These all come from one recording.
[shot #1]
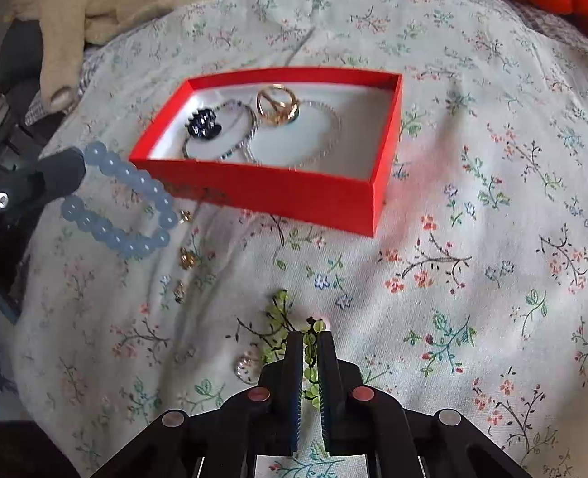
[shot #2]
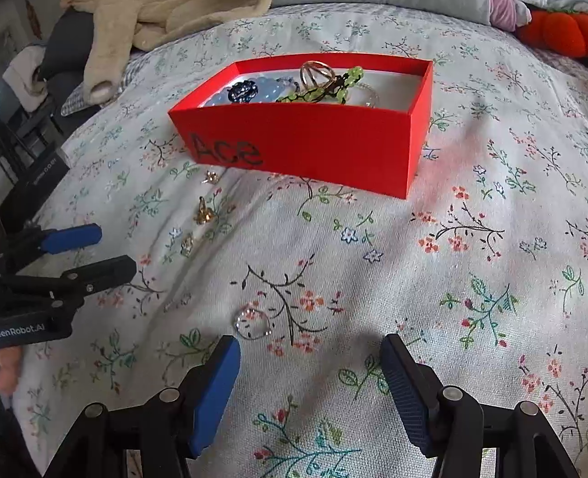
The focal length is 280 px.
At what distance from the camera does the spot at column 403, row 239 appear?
about 14.1 cm

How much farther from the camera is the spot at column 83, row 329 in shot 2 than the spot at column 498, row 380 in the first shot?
3.0 cm

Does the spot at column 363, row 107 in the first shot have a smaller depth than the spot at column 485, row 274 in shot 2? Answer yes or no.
no

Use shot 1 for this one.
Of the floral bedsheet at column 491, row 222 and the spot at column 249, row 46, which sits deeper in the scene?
the spot at column 249, row 46

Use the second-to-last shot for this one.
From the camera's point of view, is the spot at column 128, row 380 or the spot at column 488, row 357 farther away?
the spot at column 128, row 380

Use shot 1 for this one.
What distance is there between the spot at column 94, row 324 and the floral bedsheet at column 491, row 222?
about 32.6 cm

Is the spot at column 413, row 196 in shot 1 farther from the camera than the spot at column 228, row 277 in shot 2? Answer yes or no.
yes

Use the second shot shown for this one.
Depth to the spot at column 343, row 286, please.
about 13.3 cm

